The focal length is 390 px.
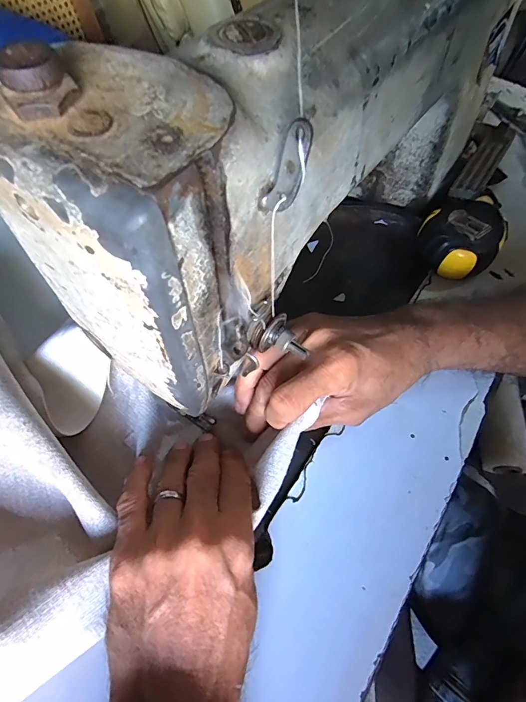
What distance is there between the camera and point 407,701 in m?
0.406

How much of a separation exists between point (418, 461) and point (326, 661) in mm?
142

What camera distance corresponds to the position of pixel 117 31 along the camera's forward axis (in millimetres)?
1243

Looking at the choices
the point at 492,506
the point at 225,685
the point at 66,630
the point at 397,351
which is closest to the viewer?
the point at 225,685

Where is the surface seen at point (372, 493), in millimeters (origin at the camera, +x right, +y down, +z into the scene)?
(79, 103, 279)

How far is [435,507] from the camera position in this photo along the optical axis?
27.5 centimetres

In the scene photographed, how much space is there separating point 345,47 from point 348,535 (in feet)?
0.892

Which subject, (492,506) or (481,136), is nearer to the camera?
(481,136)

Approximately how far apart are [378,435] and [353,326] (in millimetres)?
91

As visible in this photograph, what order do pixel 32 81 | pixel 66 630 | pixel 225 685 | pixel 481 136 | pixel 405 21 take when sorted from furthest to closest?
pixel 481 136, pixel 66 630, pixel 225 685, pixel 405 21, pixel 32 81

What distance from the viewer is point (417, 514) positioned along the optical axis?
272 millimetres

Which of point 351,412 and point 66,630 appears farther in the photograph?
point 351,412

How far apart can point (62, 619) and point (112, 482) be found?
0.290ft

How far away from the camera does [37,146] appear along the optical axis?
95 mm

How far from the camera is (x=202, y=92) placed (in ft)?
0.348

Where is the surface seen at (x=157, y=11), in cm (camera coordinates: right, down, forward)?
(-29.1, -93.6, 106.6)

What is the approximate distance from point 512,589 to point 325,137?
49.2 centimetres

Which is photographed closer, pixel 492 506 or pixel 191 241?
pixel 191 241

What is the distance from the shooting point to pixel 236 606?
0.651 feet

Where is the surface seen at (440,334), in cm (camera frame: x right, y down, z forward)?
(13.0, -1.2, 28.2)

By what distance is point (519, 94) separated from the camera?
20.67 inches

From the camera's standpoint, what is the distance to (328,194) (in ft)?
0.574

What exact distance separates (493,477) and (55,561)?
1151 mm
